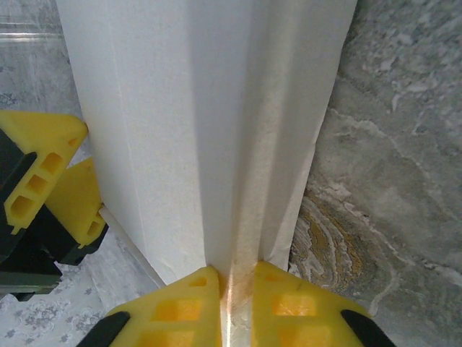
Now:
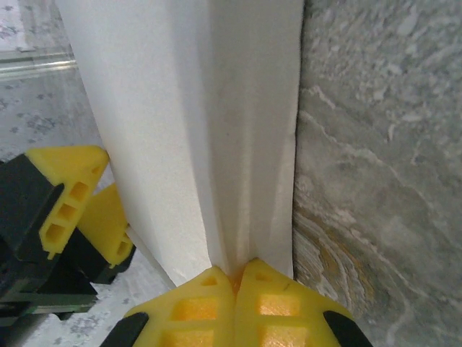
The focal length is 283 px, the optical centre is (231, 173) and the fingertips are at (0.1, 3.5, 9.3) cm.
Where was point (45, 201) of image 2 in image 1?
[13, 170]
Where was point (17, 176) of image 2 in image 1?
out of view
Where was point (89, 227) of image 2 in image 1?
[58, 203]
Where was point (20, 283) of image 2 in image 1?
out of view
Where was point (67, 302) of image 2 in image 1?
[28, 282]
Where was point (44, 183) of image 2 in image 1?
[13, 150]
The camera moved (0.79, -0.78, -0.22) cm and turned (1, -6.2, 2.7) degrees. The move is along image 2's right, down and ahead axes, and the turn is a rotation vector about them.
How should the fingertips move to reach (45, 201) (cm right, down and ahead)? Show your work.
In image 1: (13, 170)
Lens distortion: small
Without the rotation = (13, 170) rotated by (-1, 6.2, -2.7) degrees = (58, 184)
Disparity in y = 184 - 201 = -17 px
Pixels from centre = 184 - 173 = 11 px
Depth = (focal length × move down - pixels from centre × move ahead) / disparity = (283 × (-0.78) - 11 × (-0.22)) / (-17) = (-220.74 - (-2.42)) / (-17) = -218.32 / (-17) = 12.8 cm
Right of the camera = (x - centre x) × depth / focal length = (45 - 231) × 12.8 / 283 = -8.4 cm
Down from the camera = (y - centre y) × depth / focal length = (201 - 173) × 12.8 / 283 = 1.3 cm
From the fingertips = (right, down, depth) - fingertips = (-8.4, 1.3, 12.8) - (0.1, 3.5, 9.3) = (-8.5, -2.2, 3.5) cm
Between the fingers? no
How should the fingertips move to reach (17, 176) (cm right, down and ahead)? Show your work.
In image 1: out of view, so can't triangulate
Depth by eye ≈ 14.7 cm
Right of the camera ≈ -11.3 cm
Down from the camera ≈ 0.2 cm
From the fingertips = (right, down, depth) - fingertips = (-11.3, 0.2, 14.7) - (0.1, 3.5, 9.3) = (-11.4, -3.3, 5.4) cm
Between the fingers? no
